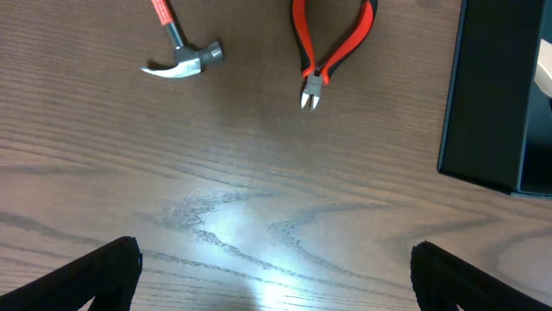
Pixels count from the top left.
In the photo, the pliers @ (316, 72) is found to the right of the gripper.
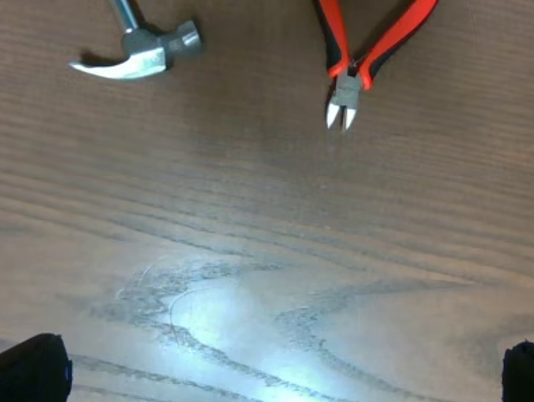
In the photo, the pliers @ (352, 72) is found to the right of the gripper.
